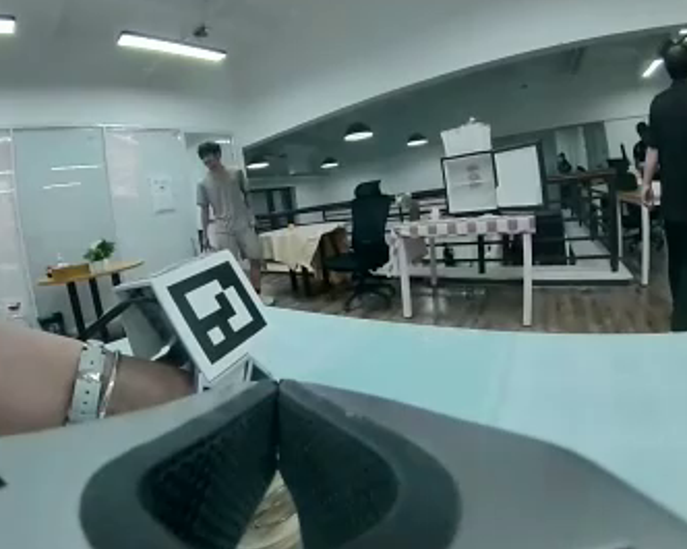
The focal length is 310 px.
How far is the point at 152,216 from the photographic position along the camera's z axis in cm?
354.2

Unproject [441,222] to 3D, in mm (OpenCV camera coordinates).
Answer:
(711, -358, 2236)

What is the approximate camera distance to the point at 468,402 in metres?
0.40

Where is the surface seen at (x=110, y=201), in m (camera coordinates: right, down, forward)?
(-2.791, -0.831, 3.040)

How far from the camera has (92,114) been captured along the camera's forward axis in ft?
8.75

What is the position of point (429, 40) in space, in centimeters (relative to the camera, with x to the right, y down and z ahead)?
(98.5, -233.8, 271.3)

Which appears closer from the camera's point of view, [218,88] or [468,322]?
[468,322]

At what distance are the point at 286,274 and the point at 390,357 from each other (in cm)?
396.0

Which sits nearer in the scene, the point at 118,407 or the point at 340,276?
the point at 118,407

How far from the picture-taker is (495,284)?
9.736 feet

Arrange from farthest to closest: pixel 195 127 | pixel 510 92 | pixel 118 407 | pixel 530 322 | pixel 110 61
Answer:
pixel 510 92, pixel 195 127, pixel 110 61, pixel 530 322, pixel 118 407

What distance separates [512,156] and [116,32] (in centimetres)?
449.2

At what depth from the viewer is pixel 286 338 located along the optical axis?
2.202ft

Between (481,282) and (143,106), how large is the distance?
14.984ft

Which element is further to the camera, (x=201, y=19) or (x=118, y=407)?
(x=201, y=19)

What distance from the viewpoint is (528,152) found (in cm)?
187.3

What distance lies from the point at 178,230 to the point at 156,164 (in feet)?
3.21

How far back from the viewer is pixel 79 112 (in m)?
2.54

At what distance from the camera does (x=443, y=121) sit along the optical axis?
5.62m

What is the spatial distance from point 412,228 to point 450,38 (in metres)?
2.08

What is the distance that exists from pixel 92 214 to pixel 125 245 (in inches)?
22.42

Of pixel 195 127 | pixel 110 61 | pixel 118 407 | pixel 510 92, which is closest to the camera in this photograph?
pixel 118 407

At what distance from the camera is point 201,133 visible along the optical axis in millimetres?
4032
